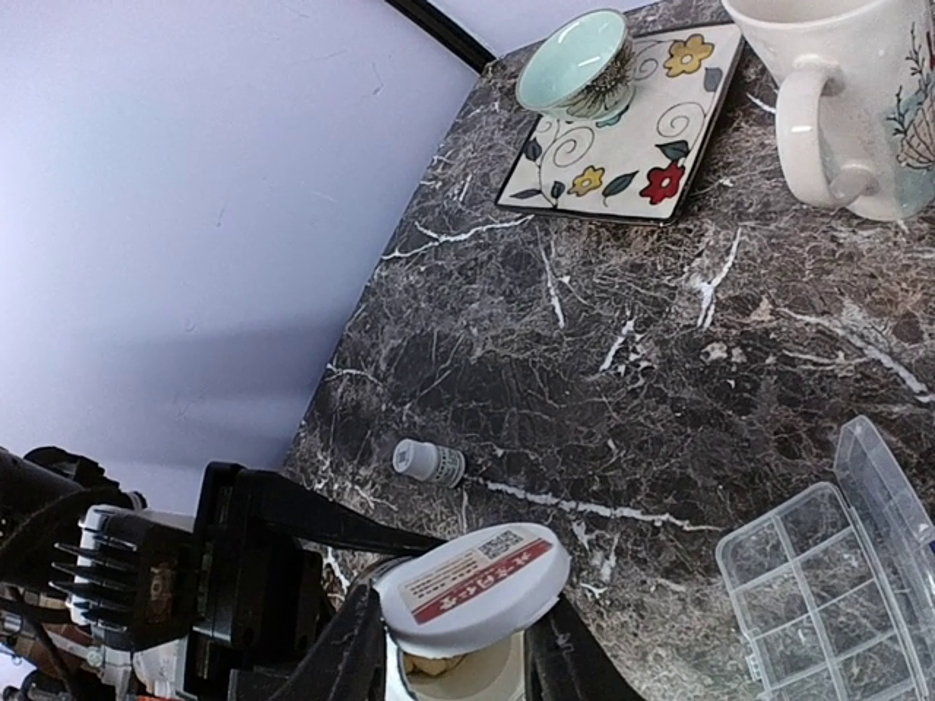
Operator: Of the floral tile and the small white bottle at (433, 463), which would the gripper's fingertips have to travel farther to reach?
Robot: the floral tile
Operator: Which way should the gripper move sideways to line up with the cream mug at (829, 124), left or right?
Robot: right
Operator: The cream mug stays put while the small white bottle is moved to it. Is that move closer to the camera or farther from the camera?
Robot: closer
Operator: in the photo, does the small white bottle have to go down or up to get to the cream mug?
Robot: up
